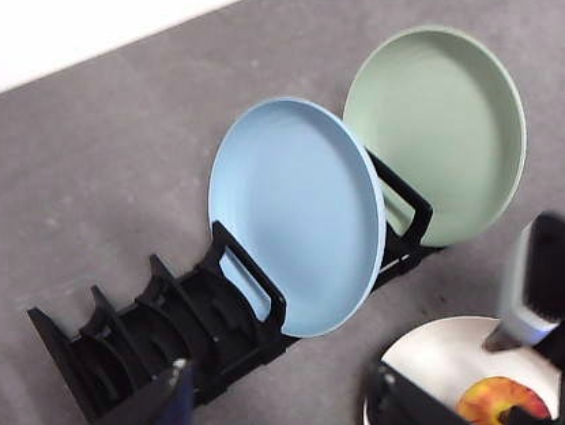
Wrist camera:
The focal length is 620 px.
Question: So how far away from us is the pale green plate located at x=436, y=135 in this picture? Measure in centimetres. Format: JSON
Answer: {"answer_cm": 59.5}

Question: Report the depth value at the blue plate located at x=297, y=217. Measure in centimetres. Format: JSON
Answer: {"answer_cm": 54.3}

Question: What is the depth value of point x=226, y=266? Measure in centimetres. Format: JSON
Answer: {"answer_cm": 58.4}

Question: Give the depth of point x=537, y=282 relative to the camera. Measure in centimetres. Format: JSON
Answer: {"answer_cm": 34.5}

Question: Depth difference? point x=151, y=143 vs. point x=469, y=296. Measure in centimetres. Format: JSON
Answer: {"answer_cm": 13.2}

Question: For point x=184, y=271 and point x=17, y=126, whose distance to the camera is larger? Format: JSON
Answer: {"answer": "point x=17, y=126"}

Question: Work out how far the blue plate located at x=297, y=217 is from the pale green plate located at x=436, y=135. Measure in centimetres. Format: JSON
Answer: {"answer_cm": 16.2}

